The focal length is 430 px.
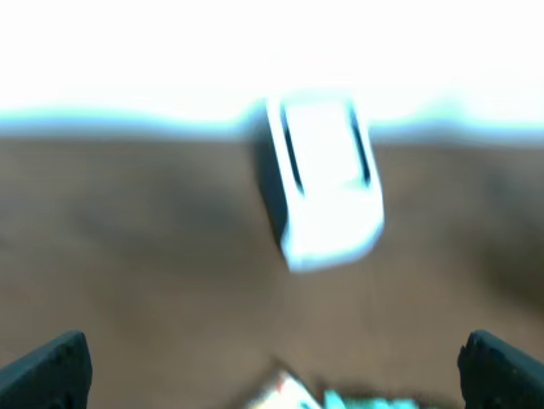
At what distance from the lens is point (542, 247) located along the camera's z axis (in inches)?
18.20

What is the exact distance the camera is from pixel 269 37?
0.363 m

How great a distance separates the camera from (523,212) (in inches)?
19.02

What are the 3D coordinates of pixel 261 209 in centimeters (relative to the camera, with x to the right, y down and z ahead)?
(-1.0, 0.5, 39.3)

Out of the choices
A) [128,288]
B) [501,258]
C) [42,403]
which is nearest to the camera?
[42,403]

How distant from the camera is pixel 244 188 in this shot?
40.2 cm

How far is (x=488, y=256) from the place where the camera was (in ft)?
1.427

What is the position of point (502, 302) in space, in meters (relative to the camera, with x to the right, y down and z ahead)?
(0.224, 0.095, 0.409)

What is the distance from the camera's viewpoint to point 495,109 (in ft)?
1.677

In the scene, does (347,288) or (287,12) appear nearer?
(287,12)

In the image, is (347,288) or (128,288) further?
(347,288)

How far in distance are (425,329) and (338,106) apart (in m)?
0.210

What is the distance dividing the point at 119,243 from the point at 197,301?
7.9 cm

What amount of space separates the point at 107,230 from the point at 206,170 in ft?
0.348

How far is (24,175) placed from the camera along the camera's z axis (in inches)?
13.83

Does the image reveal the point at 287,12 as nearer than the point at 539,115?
Yes

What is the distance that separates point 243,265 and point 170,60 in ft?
0.611

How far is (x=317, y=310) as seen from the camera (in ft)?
1.165

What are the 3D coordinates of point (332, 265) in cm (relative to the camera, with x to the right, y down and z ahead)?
(5.4, 5.5, 38.1)

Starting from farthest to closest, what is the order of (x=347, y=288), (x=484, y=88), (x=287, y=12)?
(x=484, y=88), (x=347, y=288), (x=287, y=12)

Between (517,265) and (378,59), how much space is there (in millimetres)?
256

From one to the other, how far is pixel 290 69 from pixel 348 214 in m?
0.152

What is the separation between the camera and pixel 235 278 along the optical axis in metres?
0.351
